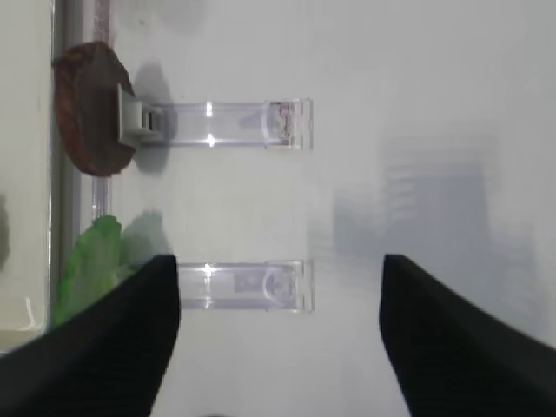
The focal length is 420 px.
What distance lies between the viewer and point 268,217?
338 mm

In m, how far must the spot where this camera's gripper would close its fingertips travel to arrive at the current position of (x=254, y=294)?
0.225

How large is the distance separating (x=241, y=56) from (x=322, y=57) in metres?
0.064

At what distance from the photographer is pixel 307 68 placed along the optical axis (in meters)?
0.335

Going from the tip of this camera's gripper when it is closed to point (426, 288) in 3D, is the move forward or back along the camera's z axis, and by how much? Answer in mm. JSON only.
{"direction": "back", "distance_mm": 26}

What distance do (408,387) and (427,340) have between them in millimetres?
19

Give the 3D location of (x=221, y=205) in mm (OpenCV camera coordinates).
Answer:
(-47, 9, 341)

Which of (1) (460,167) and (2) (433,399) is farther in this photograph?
(1) (460,167)

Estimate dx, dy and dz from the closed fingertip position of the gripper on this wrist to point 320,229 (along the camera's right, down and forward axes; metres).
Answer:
(0.032, 0.003, 0.213)

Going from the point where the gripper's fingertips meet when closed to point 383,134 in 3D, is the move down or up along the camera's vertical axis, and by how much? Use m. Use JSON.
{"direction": "up", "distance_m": 0.072}

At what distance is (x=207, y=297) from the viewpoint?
34.2 cm

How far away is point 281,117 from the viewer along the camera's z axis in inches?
13.26

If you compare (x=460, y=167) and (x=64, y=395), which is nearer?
(x=64, y=395)

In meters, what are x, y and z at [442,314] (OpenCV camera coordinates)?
(0.032, 0.024, 0.085)

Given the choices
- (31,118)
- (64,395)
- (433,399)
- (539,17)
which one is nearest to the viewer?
(64,395)

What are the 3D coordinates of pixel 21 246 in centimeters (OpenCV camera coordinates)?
(-21.4, 4.3, 35.4)

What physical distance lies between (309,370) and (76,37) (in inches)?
13.00

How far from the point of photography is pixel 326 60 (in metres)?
0.334

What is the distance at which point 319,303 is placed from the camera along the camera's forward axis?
0.335 m

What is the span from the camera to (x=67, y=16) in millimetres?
348

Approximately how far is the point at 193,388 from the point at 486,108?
1.042 ft

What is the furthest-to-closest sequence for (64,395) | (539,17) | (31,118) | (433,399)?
(31,118) > (539,17) > (433,399) > (64,395)

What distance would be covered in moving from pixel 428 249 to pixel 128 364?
28.3cm

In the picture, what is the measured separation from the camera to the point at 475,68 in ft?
1.066

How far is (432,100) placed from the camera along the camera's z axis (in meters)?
0.328

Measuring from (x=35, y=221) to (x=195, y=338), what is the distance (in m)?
0.164
